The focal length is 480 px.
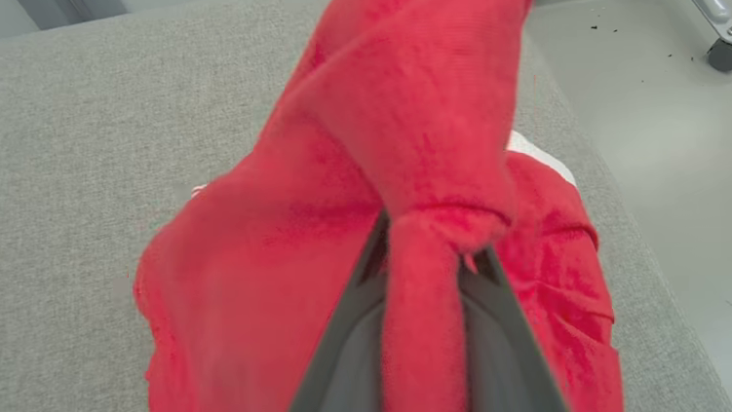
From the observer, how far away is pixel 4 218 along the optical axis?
0.274 metres

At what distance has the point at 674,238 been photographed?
0.688m

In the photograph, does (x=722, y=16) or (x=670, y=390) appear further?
(x=722, y=16)

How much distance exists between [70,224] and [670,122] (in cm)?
87.1

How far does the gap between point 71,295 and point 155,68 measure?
0.510 ft

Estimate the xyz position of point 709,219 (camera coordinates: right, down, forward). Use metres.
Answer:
(0.538, 0.023, 0.709)

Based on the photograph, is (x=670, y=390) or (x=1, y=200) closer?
(x=670, y=390)

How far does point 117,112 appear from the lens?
0.309 m

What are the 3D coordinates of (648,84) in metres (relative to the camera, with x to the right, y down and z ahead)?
(0.513, -0.221, 0.816)

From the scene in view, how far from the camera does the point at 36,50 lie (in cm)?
34.5

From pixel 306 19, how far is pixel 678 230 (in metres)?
0.650

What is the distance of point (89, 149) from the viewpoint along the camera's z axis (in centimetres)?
29.5

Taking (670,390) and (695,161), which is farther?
(695,161)

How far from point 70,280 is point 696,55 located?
3.345ft

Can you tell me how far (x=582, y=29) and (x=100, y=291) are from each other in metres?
0.907

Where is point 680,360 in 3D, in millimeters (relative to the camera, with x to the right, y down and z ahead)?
(154, 76, 226)

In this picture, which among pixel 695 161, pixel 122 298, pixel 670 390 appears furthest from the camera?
pixel 695 161

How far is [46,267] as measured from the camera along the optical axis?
26.1cm

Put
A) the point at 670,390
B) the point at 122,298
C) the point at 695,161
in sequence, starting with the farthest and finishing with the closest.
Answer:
the point at 695,161 → the point at 122,298 → the point at 670,390

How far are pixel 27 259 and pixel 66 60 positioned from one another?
5.92 inches

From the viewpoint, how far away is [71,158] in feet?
0.958

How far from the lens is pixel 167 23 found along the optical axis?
0.353 m

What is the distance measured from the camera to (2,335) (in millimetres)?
246
